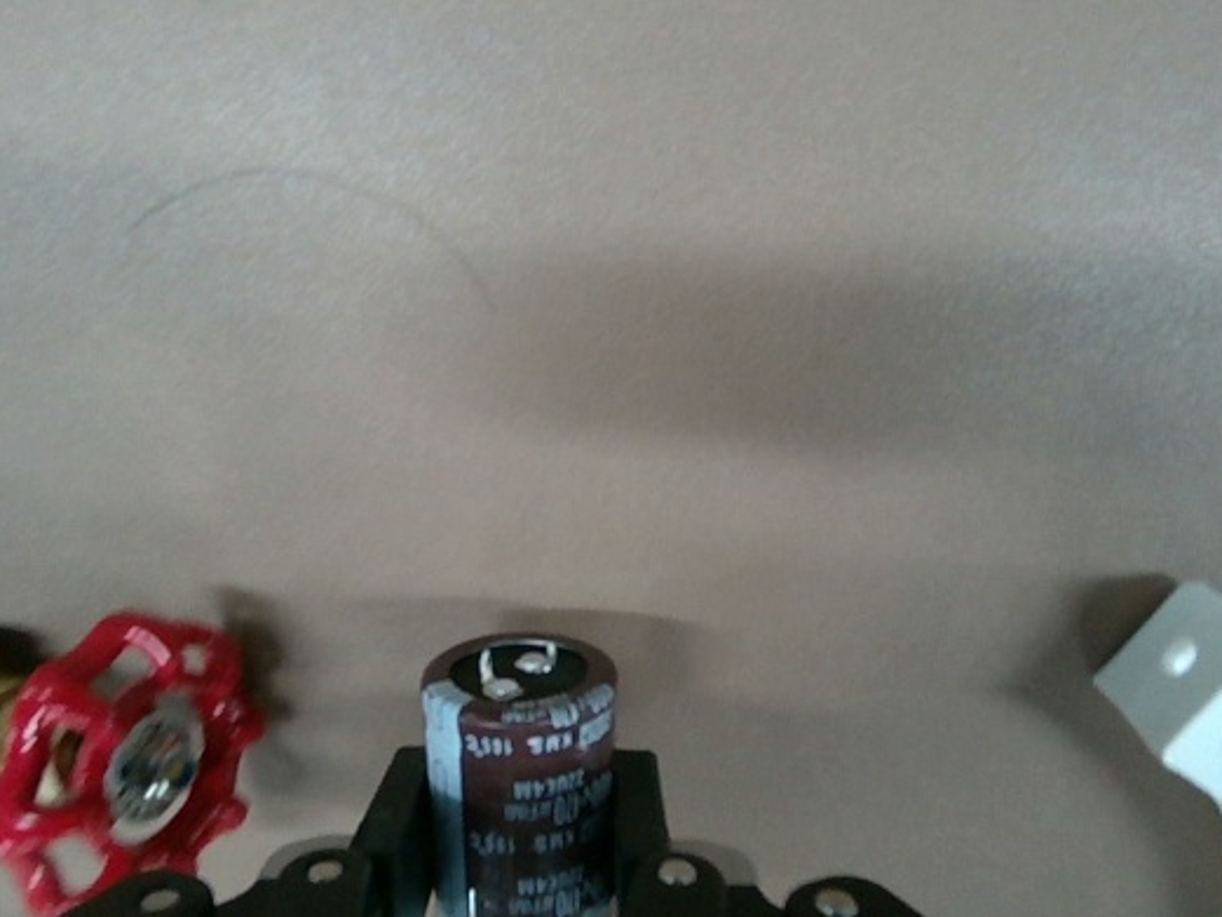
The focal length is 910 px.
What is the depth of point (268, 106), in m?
0.151
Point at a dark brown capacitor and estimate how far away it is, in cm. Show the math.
Pixel: (519, 810)
Edges: (432, 806), (611, 806)
Size in pixels = 611 − 432 = 179 px
Actual size ≈ 2.7 cm
Distance = focal length × actual size / size in pixels = 910 × 2.7 / 179 = 13.7 cm
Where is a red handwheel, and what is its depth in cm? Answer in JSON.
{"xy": [116, 758], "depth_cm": 14.3}
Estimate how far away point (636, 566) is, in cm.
16.7
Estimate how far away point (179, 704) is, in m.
0.155
